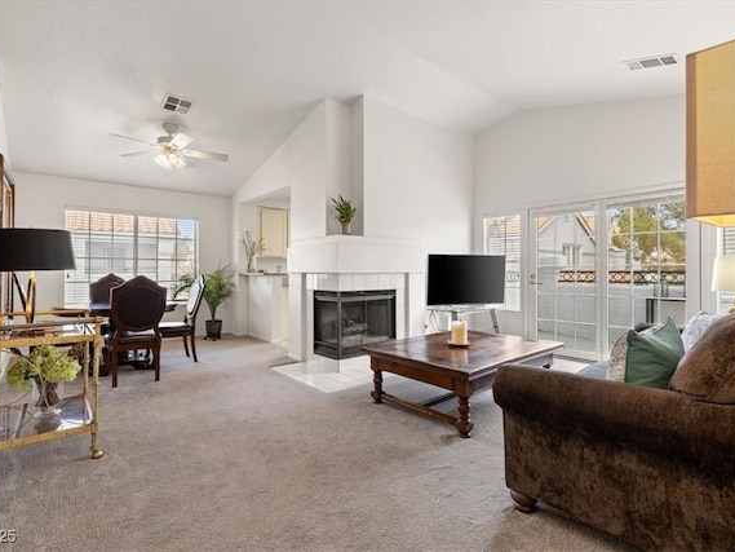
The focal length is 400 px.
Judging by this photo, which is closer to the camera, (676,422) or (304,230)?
(676,422)

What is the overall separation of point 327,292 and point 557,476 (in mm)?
3184

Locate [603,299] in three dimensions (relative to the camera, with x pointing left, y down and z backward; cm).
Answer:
(-272, 27, -473)

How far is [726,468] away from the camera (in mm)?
1321

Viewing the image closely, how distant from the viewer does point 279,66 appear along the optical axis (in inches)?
151

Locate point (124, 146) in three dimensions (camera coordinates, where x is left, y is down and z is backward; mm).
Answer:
(3030, -1610, -4948)

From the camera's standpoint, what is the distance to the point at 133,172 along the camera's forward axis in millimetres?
5604

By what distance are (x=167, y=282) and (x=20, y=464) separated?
451 centimetres

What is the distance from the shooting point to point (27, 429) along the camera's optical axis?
2.35 m

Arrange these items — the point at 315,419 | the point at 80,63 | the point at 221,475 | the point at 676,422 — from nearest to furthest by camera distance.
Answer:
1. the point at 676,422
2. the point at 221,475
3. the point at 315,419
4. the point at 80,63

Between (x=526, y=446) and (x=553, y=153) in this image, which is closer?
(x=526, y=446)

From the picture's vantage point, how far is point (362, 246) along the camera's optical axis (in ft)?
14.6

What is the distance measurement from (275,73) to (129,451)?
3.44 m

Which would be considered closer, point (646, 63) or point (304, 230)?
point (646, 63)

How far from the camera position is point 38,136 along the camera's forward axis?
447cm

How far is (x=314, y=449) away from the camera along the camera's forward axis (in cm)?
246

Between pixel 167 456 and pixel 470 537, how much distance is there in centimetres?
173

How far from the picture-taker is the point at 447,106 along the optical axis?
16.2 ft

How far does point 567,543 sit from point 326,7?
3639 millimetres

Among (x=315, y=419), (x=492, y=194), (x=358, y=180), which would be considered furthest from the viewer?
(x=492, y=194)

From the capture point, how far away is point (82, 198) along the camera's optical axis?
18.6 ft

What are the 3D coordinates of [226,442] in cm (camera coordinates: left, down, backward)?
(90, 106, -254)

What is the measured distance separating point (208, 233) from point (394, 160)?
3.60 metres
